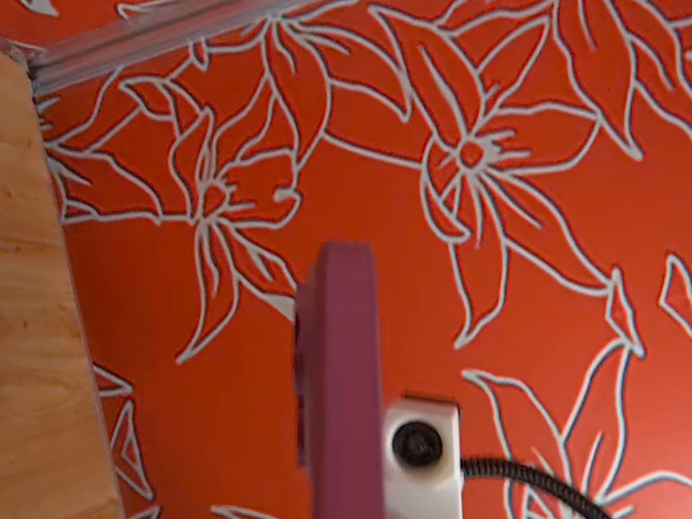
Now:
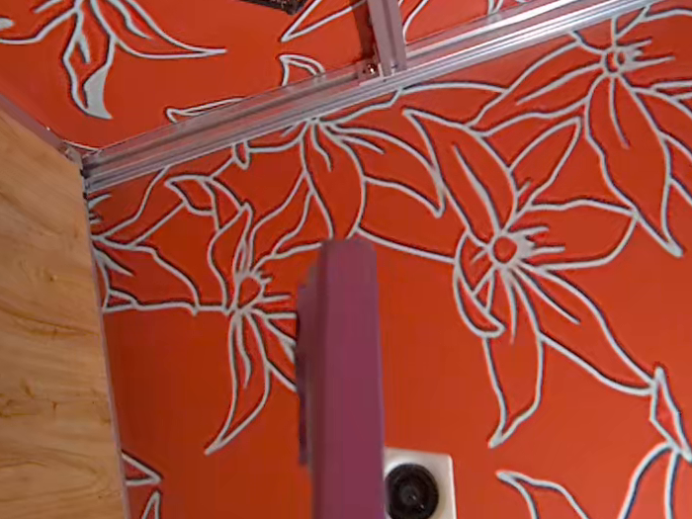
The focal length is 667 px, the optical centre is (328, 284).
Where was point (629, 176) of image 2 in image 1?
[594, 79]
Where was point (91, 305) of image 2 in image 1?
[51, 219]
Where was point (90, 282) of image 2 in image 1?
[47, 194]
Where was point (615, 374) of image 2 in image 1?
[574, 275]
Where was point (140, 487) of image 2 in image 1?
[113, 397]
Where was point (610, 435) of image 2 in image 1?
[568, 333]
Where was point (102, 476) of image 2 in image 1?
[77, 391]
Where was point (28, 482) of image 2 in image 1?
[6, 403]
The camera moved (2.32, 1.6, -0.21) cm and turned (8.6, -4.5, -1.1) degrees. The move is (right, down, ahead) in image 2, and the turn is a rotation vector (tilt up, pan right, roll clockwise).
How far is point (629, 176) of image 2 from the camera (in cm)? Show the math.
Match in image 1: (594, 79)
Lens distortion: small, but non-square pixels can throw off triangulation
Depth ≈ 73.6 cm
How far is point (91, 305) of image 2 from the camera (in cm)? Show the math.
Match in image 1: (51, 219)
Lens distortion: small
Corrected for the turn = (51, 219) rotated by (-8.6, 4.5, 1.1) degrees = (112, 315)
Shift in x = 112 - 91 = 21 px
Pixels from centre = 112 - 328 = -216 px
Depth = (focal length * move right - pixels from centre * move ahead) / shift = (667 * 2.32 - (-216) * (-0.21)) / 21 = (1547.44 - 45.36) / 21 = 1502.08 / 21 = 71.5 cm
